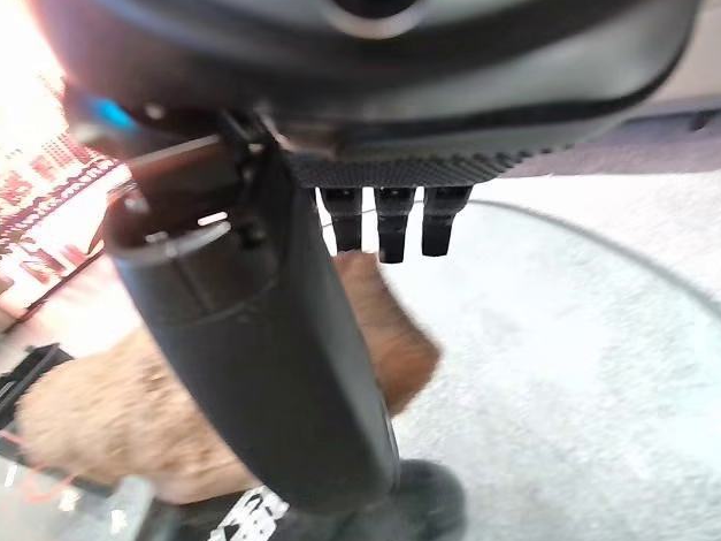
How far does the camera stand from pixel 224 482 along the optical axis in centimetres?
14.8

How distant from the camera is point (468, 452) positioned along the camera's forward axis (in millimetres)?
465

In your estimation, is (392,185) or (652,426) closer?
(392,185)

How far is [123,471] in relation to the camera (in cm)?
15.6

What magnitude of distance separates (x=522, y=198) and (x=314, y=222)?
89.2 centimetres

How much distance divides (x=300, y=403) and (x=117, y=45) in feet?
0.21

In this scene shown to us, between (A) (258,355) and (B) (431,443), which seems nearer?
(A) (258,355)

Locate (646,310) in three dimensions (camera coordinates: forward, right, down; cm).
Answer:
(49.3, 40.5, 5.7)

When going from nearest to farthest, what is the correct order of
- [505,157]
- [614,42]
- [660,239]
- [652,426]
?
1. [614,42]
2. [505,157]
3. [652,426]
4. [660,239]

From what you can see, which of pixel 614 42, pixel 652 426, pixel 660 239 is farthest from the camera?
pixel 660 239

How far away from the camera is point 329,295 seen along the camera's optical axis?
0.07 m

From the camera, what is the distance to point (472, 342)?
0.60 meters

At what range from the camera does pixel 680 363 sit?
42.2cm

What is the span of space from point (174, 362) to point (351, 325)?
0.04 m

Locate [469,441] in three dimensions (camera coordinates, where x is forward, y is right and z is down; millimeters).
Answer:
(475, 150, 237)

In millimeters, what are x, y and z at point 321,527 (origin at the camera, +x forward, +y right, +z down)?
(139, -16, 105)

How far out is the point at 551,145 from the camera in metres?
0.06

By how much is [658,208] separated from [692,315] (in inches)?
9.55

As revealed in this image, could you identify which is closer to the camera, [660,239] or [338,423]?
[338,423]

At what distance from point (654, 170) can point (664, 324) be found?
37.8 cm

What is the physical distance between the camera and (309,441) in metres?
0.08

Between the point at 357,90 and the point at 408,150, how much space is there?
0.02 m

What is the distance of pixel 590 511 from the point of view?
35.9 centimetres
